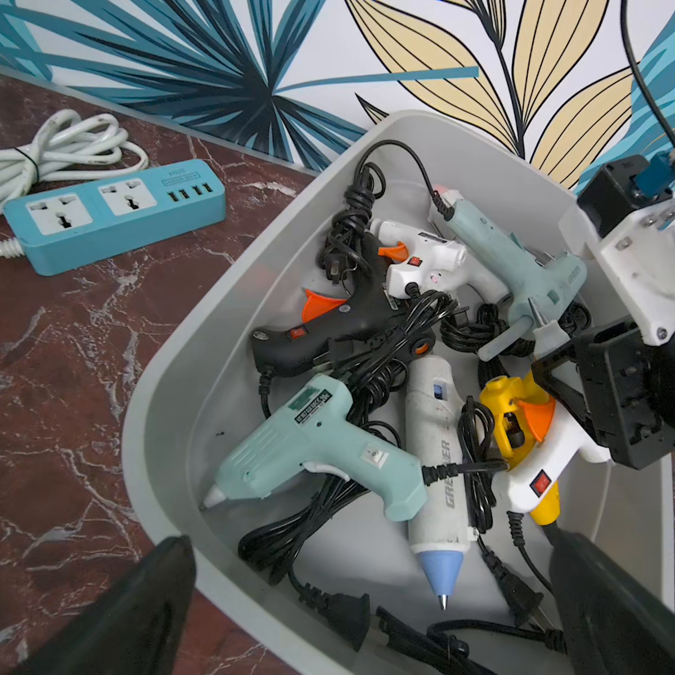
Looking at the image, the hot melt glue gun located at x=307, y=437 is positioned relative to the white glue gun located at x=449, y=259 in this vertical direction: down.
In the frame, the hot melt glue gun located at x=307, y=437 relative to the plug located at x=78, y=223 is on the right.
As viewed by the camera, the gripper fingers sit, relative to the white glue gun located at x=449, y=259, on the left.
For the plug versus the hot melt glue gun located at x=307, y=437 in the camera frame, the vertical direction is up.
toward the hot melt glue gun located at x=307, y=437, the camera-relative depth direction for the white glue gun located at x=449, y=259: closer
